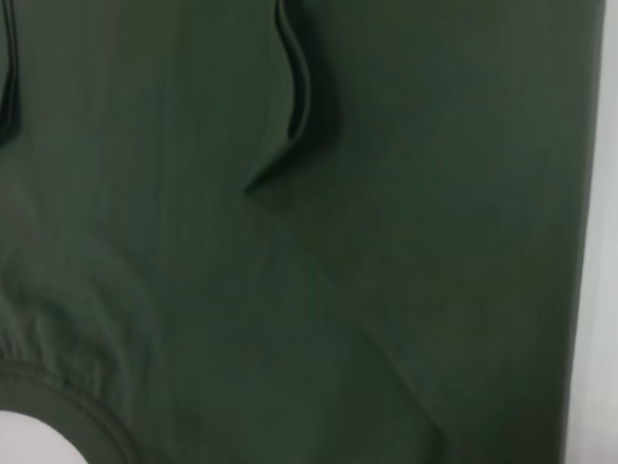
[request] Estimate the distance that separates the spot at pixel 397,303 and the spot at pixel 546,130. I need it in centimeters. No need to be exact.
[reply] 8 cm
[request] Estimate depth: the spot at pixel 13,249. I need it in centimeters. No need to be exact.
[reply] 36 cm
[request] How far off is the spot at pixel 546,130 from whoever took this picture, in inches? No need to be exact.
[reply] 8 in
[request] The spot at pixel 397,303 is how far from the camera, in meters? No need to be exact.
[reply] 0.23 m
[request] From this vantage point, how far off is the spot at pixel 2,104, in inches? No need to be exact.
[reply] 15 in
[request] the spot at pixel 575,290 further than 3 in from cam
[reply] Yes
